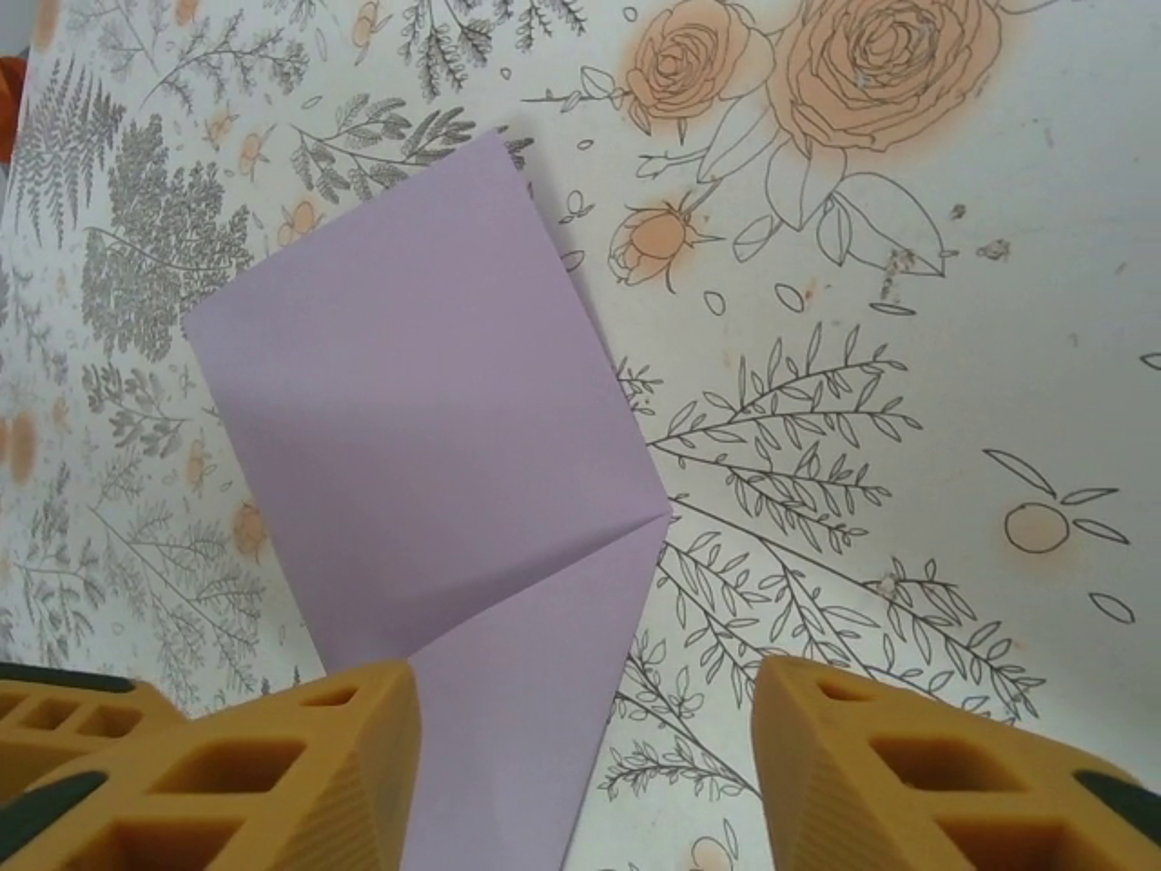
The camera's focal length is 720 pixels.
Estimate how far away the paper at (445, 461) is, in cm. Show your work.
Physical size ≈ 15.5 cm
Opposite edges: (345, 214), (583, 799)
Size in pixels = √((583 − 345)² + (799 − 214)²) = 632 px
Distance = focal length × physical size / size in pixels = 720 × 15.5 / 632 = 17.7 cm
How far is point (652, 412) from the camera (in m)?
0.154
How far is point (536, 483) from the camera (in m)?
0.169
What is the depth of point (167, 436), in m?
0.286
